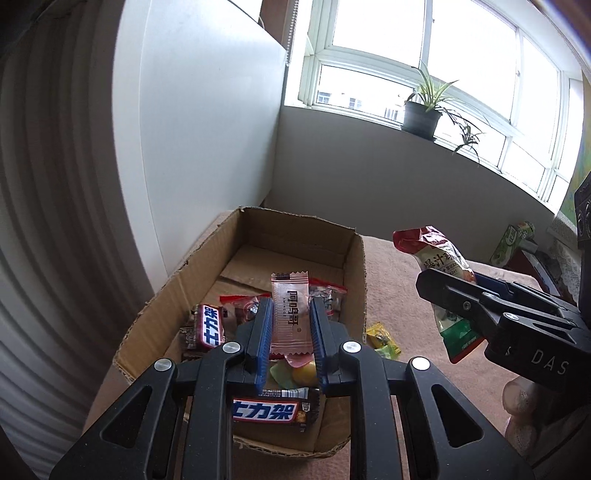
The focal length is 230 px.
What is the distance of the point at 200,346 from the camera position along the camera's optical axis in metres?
0.159

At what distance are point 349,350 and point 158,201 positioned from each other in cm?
24.4

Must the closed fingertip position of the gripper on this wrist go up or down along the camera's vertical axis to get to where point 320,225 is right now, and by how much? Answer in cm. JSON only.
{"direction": "up", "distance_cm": 6.2}

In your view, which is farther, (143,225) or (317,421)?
(143,225)

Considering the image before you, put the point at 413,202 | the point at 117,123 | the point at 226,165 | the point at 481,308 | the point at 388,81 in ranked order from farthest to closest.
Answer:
the point at 388,81, the point at 413,202, the point at 226,165, the point at 117,123, the point at 481,308

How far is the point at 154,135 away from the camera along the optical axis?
0.604 feet

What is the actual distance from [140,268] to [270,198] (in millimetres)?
683

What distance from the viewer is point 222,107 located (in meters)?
0.312

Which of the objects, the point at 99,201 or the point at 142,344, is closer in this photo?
the point at 142,344

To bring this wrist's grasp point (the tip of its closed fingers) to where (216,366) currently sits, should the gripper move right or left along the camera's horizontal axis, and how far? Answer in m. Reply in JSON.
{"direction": "left", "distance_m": 0.025}

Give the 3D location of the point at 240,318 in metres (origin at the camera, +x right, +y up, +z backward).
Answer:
(-0.046, -0.066, -0.196)

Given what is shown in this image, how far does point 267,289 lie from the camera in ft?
0.870

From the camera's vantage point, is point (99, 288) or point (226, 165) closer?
point (99, 288)

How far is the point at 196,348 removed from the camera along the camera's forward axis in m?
0.160

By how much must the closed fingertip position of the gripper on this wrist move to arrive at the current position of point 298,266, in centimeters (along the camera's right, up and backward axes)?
(0.9, 0.7, -17.6)

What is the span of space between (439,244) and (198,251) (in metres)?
0.214

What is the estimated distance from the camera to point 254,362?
7.2 centimetres

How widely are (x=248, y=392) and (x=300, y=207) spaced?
0.815 m

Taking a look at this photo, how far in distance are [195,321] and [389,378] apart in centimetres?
16.8

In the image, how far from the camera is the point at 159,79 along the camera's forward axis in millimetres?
154

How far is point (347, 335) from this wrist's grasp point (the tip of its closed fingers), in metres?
0.047

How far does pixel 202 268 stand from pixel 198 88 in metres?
0.233

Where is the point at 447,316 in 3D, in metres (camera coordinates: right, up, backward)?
(0.094, -0.043, -0.109)

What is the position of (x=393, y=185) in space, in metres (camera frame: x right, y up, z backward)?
(0.366, 0.216, -0.742)

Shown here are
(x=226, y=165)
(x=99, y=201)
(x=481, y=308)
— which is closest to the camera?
(x=481, y=308)

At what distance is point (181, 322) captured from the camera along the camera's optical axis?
20.0 centimetres

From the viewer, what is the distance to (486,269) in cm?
36.2
